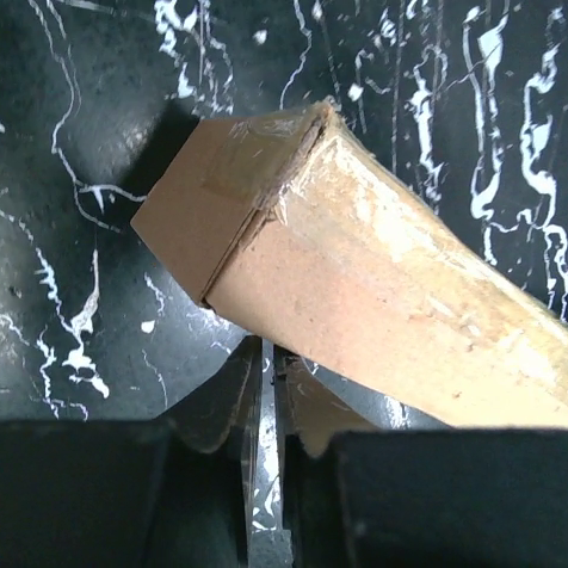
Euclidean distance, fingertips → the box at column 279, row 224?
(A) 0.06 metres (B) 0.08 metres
A
